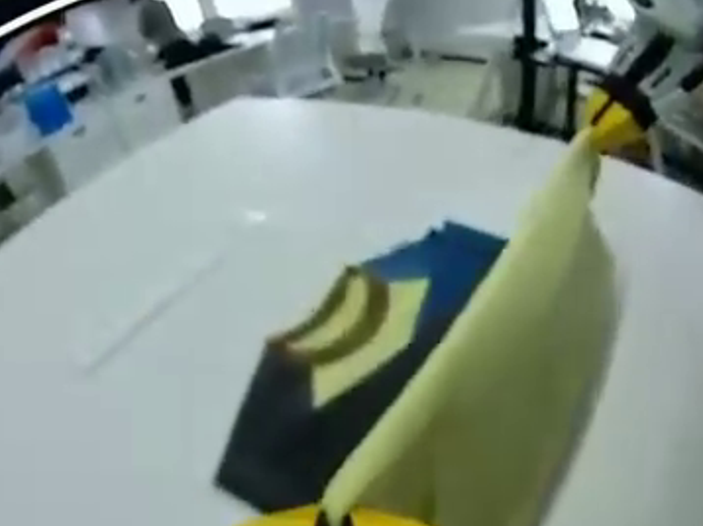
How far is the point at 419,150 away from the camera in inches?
25.66

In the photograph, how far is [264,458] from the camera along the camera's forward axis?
0.884 ft

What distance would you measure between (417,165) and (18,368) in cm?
61.0

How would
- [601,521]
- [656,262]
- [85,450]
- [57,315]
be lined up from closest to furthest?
[601,521] < [85,450] < [656,262] < [57,315]

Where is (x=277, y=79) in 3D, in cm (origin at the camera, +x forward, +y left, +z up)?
(233.0, 42.2, 112.4)

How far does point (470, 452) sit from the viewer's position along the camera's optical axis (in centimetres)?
13.5

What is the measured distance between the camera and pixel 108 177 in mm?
813

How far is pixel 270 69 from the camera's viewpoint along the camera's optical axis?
2.441m

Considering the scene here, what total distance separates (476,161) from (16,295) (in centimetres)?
74.9

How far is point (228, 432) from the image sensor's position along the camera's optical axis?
293mm

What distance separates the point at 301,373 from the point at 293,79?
2431 mm

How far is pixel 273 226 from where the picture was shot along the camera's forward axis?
1.699 feet

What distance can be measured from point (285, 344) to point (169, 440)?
0.130 metres

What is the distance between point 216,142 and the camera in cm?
82.6

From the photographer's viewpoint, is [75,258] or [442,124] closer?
[75,258]

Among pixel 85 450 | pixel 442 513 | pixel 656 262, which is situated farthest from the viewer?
pixel 656 262

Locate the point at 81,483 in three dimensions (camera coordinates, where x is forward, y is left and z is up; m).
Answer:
(0.259, 0.228, -0.176)

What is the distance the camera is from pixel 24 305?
0.485 meters

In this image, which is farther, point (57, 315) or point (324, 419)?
point (57, 315)

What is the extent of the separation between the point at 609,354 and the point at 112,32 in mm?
6403

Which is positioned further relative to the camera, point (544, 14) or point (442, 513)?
point (544, 14)

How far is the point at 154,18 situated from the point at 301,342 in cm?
468.4

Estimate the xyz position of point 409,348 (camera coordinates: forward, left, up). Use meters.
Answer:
(0.335, -0.048, -0.069)
